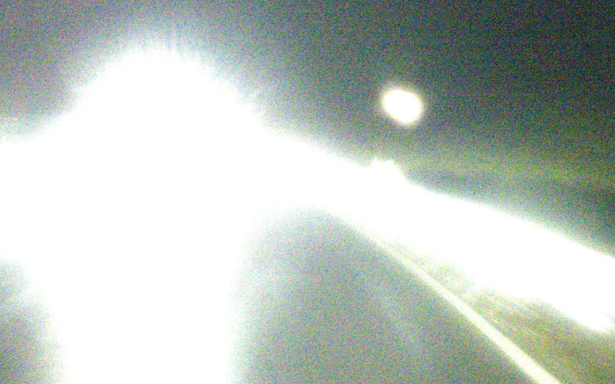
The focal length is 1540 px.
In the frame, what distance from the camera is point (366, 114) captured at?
1573 inches

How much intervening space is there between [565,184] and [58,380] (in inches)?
779

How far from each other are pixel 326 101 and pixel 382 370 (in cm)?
2952

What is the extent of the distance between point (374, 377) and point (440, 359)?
0.76 m

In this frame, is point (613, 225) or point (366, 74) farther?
point (366, 74)

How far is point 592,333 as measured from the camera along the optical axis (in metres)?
11.5

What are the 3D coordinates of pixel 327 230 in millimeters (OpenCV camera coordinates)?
(504, 1002, 39965)

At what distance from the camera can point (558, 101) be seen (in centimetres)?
4277

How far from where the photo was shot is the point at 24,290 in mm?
16538

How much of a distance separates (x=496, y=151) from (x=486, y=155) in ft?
4.16

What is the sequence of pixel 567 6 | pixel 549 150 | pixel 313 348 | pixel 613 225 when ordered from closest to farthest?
pixel 313 348, pixel 613 225, pixel 549 150, pixel 567 6

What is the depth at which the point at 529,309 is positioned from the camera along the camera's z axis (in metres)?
13.5

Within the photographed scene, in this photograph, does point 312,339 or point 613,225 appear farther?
point 613,225

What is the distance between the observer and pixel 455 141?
39.8 metres

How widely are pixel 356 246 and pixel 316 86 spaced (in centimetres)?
426

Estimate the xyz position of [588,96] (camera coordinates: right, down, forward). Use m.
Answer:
(7.40, -2.52, 40.52)

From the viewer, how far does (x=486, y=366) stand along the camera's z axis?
1097cm

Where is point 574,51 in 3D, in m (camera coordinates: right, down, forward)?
(8.02, -4.18, 46.15)

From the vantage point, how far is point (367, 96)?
39919mm

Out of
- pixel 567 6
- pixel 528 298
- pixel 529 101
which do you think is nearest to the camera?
pixel 528 298

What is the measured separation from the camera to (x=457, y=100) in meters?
39.7

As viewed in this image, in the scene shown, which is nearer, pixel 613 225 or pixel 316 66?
pixel 613 225

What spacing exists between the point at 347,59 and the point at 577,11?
36727 millimetres
